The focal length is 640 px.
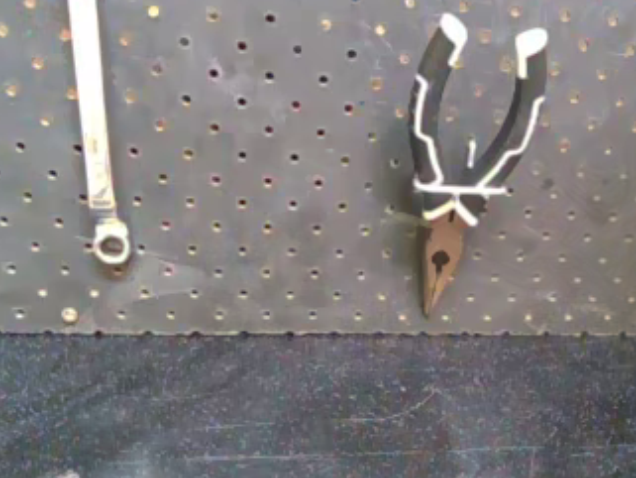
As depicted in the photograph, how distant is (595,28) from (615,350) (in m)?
0.188

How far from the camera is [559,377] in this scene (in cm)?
34.8

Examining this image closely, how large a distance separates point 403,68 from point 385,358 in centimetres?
15.6

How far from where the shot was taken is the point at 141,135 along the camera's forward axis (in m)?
0.325

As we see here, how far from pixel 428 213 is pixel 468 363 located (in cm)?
9.5

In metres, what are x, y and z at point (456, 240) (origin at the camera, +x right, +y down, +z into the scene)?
(0.076, 0.001, 0.345)

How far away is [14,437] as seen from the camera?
0.980ft

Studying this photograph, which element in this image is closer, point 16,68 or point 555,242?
point 16,68

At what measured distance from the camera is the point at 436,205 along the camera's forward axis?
315mm

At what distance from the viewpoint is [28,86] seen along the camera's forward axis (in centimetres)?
31.3

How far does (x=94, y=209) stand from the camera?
33.5 centimetres

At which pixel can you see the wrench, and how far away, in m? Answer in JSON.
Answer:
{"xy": [88, 72], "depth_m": 0.308}

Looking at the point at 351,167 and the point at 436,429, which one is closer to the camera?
the point at 436,429

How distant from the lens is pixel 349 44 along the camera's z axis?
311 millimetres

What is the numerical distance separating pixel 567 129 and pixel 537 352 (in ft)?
0.425

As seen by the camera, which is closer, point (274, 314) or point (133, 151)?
point (133, 151)

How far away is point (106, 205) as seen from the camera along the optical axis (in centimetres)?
33.3

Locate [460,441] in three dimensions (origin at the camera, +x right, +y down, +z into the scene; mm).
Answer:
(70, 99, 304)
